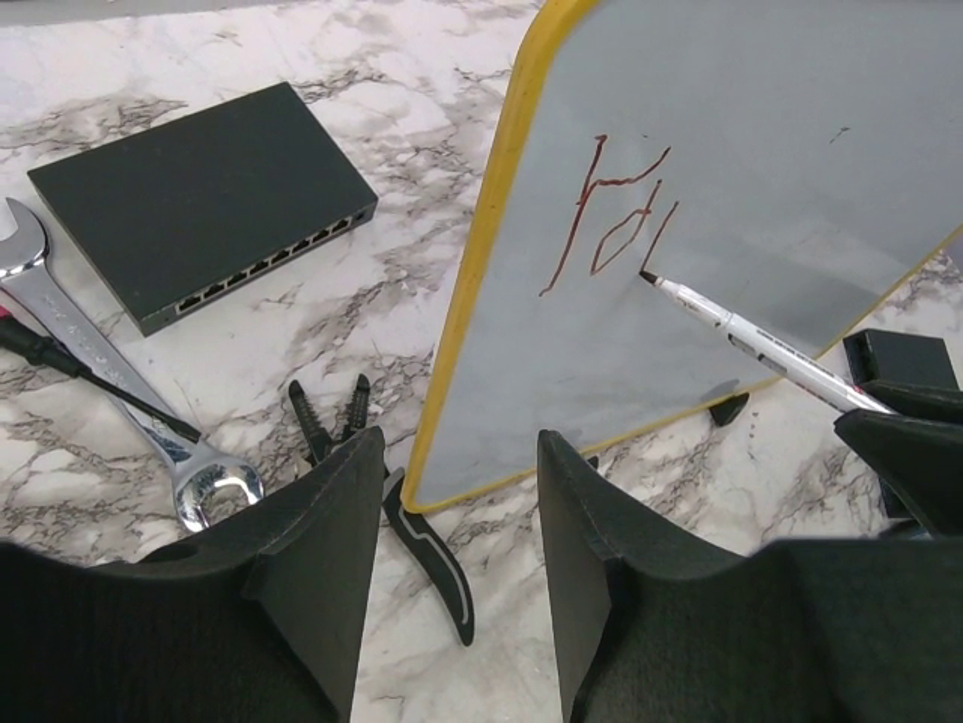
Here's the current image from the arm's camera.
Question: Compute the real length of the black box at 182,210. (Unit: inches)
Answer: 6.2 in

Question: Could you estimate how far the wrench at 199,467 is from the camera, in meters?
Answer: 0.305 m

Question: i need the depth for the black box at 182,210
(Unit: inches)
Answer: 12.9 in

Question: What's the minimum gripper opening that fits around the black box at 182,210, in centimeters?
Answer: 10.5 cm

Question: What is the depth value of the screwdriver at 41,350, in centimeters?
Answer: 28.8 cm

